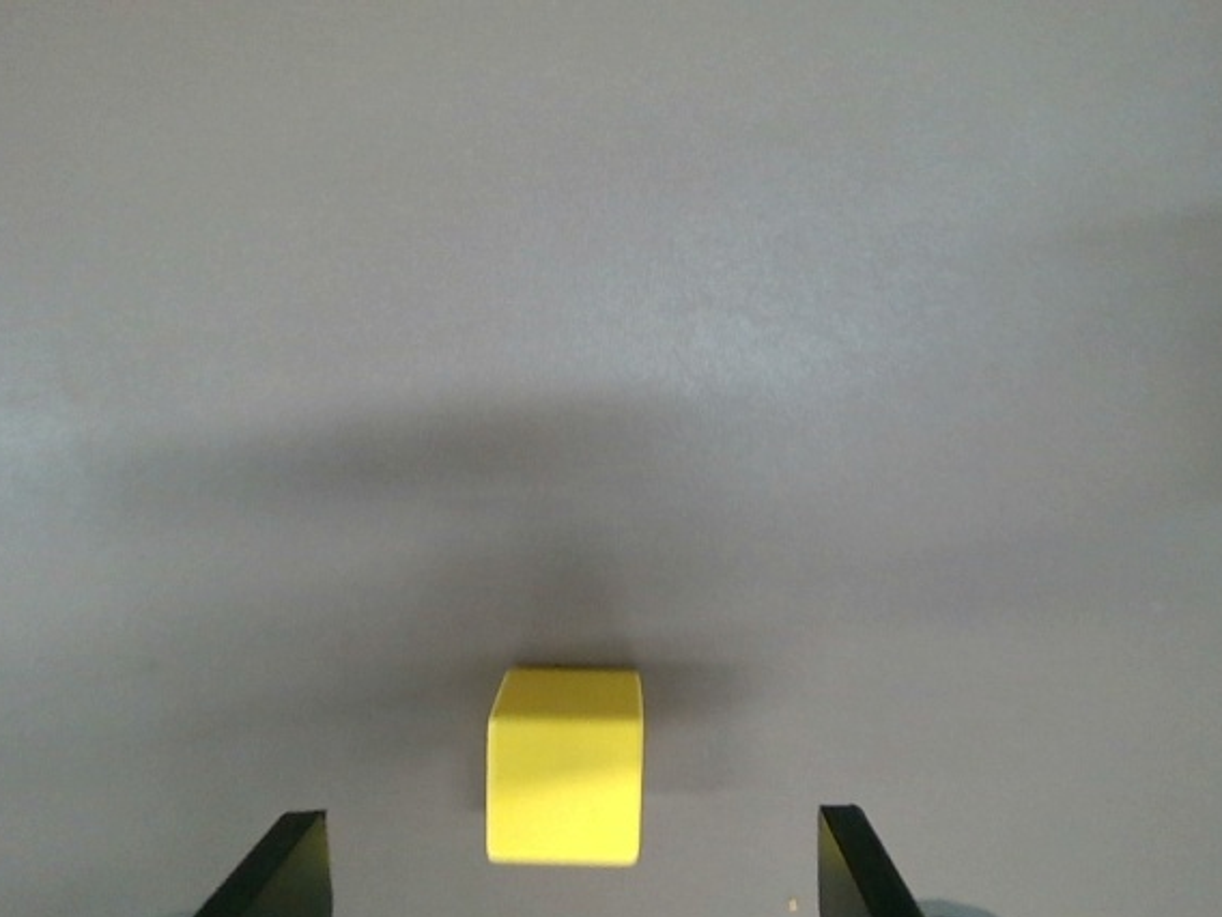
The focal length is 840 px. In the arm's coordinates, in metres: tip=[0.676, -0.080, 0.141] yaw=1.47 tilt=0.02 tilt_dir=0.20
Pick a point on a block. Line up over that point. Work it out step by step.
Block: at (564, 765)
Where the gripper would land: (593, 633)
Error right in the picture ≈ -0.009 m
Error up in the picture ≈ -0.031 m
Picture right, in the arm's axes = (cos(yaw), sin(yaw)) = (cos(1.47), sin(1.47)) = (0.101, 0.995)
Picture up, in the arm's axes = (-sin(yaw), cos(yaw)) = (-0.995, 0.101)
Move = error right · picture right + error up · picture up = -0.009 · (0.101, 0.995) + (-0.031) · (-0.995, 0.101) = (0.030, -0.012) m
Goal = tip + move = (0.676, -0.080) + (0.030, -0.012) = (0.706, -0.092) m
Length of the move = √(0.030² + (-0.012)²) = 0.032 m
Already lined up (within 0.02 m)? 0.032 ≥ 0.02, so no
